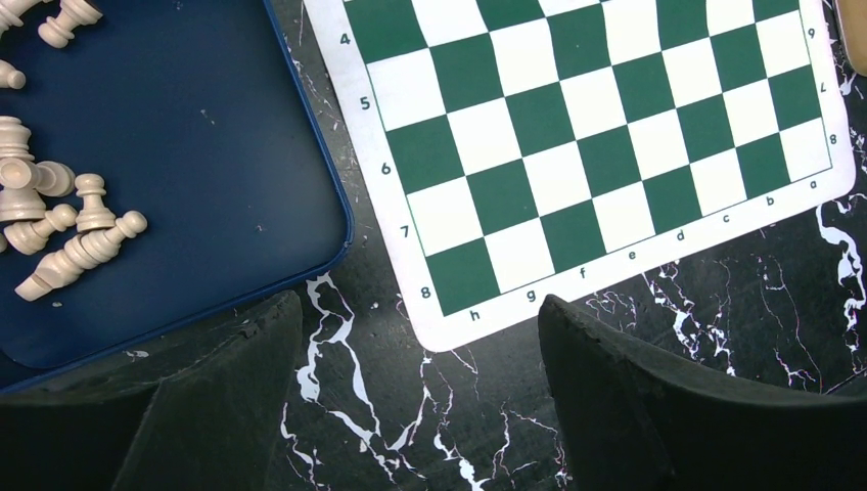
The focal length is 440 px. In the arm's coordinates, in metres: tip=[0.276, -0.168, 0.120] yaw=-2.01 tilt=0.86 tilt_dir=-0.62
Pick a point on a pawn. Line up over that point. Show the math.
Pawn: at (28, 234)
Going straight down, the gripper lands at: (382, 274)
Gap right in the picture ≈ -0.169 m
Gap up in the picture ≈ 0.022 m
Picture right, in the arm's axes = (cos(yaw), sin(yaw)) = (cos(-2.01), sin(-2.01)) = (-0.425, -0.905)
Picture up, in the arm's axes = (-sin(yaw), cos(yaw)) = (0.905, -0.425)
Move = gap right × picture right + gap up × picture up = -0.169 × (-0.425, -0.905) + 0.022 × (0.905, -0.425) = (0.092, 0.144) m
Goal = tip + move = (0.276, -0.168) + (0.092, 0.144) = (0.368, -0.024) m
Distance to move = √(0.092² + 0.144²) = 0.171 m
Lined up before moving (within 0.02 m)? 0.171 ≥ 0.02, so no
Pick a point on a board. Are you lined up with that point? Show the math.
Board: at (588, 135)
Going straight down, the gripper lands at: (382, 274)
Gap right in the picture ≈ 0.126 m
Gap up in the picture ≈ 0.084 m
Picture right, in the arm's axes = (cos(yaw), sin(yaw)) = (cos(-2.01), sin(-2.01)) = (-0.425, -0.905)
Picture up, in the arm's axes = (-sin(yaw), cos(yaw)) = (0.905, -0.425)
Move = gap right × picture right + gap up × picture up = 0.126 × (-0.425, -0.905) + 0.084 × (0.905, -0.425) = (0.022, -0.150) m
Goal = tip + move = (0.276, -0.168) + (0.022, -0.150) = (0.298, -0.318) m
Distance to move = √(0.022² + (-0.150)²) = 0.152 m
Lined up (within 0.02 m)? 0.152 ≥ 0.02, so no
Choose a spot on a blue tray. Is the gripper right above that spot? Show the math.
Blue tray: at (164, 104)
Going straight down, the gripper lands at: (382, 274)
Gap right in the picture ≈ -0.112 m
Gap up in the picture ≈ 0.089 m
Picture right, in the arm's axes = (cos(yaw), sin(yaw)) = (cos(-2.01), sin(-2.01)) = (-0.425, -0.905)
Picture up, in the arm's axes = (-sin(yaw), cos(yaw)) = (0.905, -0.425)
Move = gap right × picture right + gap up × picture up = -0.112 × (-0.425, -0.905) + 0.089 × (0.905, -0.425) = (0.128, 0.064) m
Goal = tip + move = (0.276, -0.168) + (0.128, 0.064) = (0.404, -0.104) m
Distance to move = √(0.128² + 0.064²) = 0.143 m
Lined up (within 0.02 m)? 0.143 ≥ 0.02, so no
